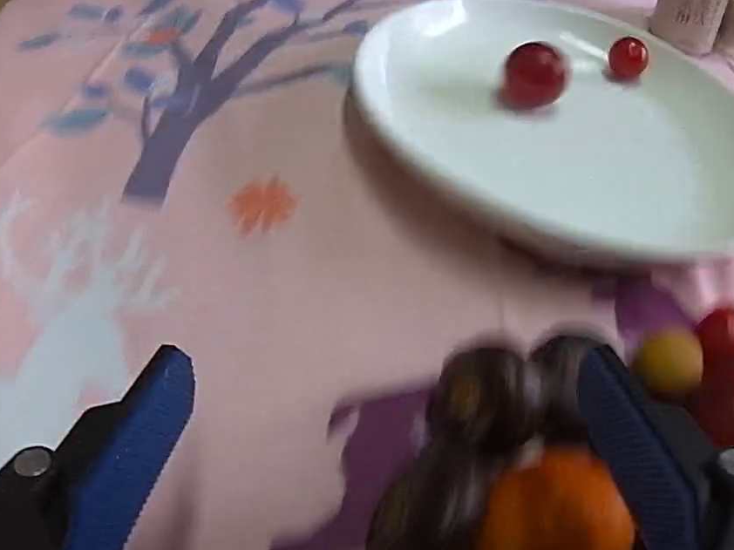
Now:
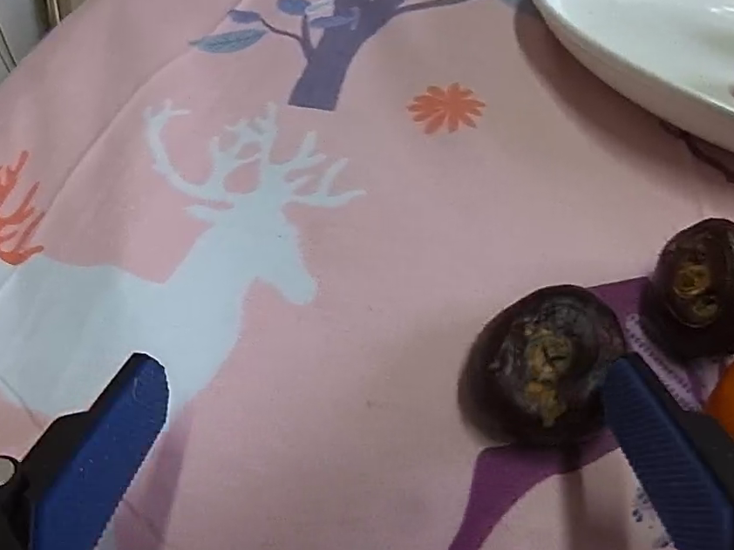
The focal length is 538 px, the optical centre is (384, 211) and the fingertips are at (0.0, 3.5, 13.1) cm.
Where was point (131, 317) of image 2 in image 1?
out of view
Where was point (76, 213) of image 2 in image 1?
out of view
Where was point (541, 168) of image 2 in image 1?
[344, 272]
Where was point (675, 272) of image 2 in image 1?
[450, 392]
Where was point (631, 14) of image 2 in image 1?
[464, 92]
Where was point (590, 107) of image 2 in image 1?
[404, 201]
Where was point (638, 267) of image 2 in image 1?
[426, 377]
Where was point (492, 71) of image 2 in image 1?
[310, 165]
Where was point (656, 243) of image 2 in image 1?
[443, 358]
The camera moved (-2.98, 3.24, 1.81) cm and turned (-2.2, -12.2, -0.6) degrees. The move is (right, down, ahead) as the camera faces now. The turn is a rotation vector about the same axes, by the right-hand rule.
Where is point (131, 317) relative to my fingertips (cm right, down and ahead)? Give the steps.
In image 1: out of view, so can't triangulate
Estimated depth ≈ 15.8 cm
Right of the camera ≈ -8.2 cm
Down from the camera ≈ 3.5 cm
Offset = (right, down, depth) - fingertips = (-8.2, 3.5, 15.8) - (0.0, 3.5, 13.1) = (-8.2, 0.0, 2.7) cm
Is that point where the fingertips would close? no
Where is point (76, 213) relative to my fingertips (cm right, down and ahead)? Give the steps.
In image 1: out of view, so can't triangulate
Estimated depth ≈ 18.8 cm
Right of the camera ≈ -12.2 cm
Down from the camera ≈ 0.1 cm
Offset = (right, down, depth) - fingertips = (-12.2, 0.1, 18.8) - (0.0, 3.5, 13.1) = (-12.2, -3.4, 5.7) cm
Is that point where the fingertips would close? no
